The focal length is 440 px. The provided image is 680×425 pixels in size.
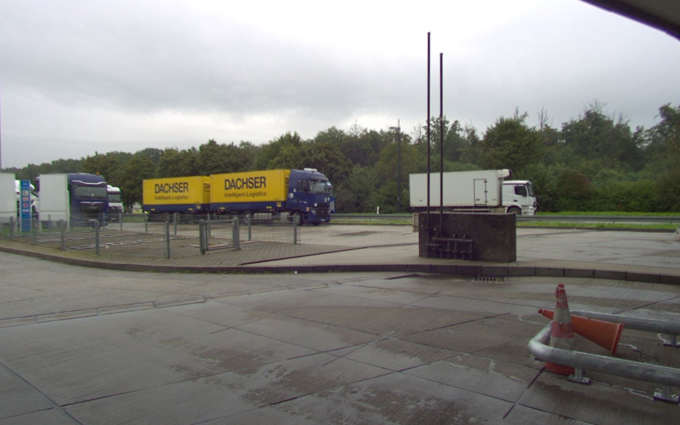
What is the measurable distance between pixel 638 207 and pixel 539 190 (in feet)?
25.7

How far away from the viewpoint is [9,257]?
1421 centimetres

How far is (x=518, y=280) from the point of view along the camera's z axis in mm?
8619

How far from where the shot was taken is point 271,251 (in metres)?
12.7

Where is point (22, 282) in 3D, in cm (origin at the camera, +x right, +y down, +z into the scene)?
(-646, 139, 893)

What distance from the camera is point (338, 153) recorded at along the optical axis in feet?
188

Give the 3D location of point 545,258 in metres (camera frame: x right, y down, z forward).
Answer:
(5.08, 1.12, 11.13)

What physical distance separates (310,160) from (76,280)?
143 feet

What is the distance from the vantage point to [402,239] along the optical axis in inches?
747

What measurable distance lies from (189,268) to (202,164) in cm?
5281

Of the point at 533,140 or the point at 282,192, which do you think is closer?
the point at 282,192

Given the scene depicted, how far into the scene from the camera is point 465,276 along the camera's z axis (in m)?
9.29

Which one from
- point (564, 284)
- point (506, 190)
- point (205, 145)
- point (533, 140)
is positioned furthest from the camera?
point (205, 145)

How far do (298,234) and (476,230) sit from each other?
6346mm

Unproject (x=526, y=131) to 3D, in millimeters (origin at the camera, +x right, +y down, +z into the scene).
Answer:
(17850, -7573, 42753)

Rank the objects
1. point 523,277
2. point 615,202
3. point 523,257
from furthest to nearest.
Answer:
1. point 615,202
2. point 523,257
3. point 523,277

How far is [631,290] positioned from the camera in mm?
7496

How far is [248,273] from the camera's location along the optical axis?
9605mm

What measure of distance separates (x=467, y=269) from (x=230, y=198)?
2767 centimetres

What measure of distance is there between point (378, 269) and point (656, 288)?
490cm

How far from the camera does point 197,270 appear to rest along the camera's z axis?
9.78 meters

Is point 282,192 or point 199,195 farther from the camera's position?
point 199,195

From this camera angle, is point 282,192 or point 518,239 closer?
point 518,239
